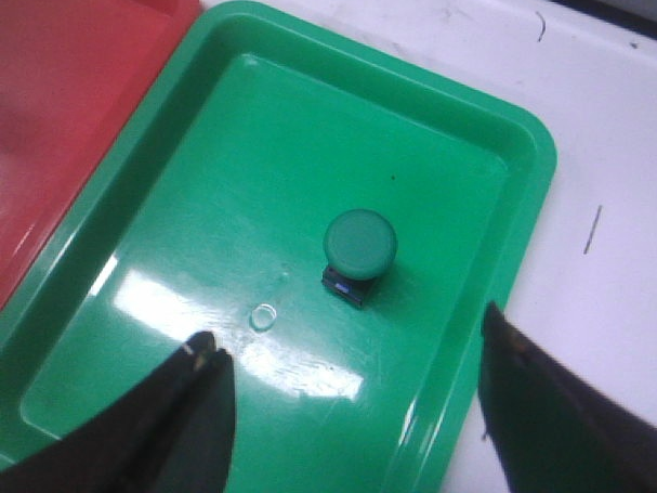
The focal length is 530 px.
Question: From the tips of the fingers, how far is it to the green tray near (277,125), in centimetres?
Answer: About 27.9 cm

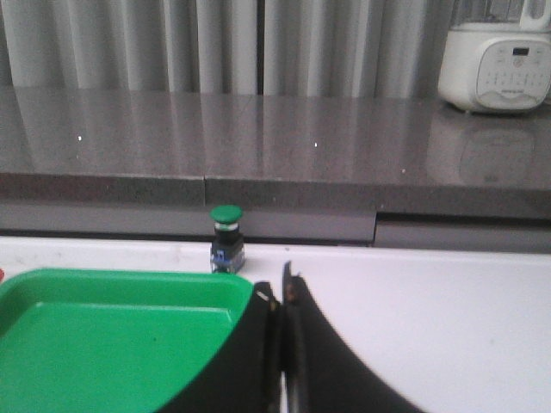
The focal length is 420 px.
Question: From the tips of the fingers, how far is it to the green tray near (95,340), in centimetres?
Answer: About 34.0 cm

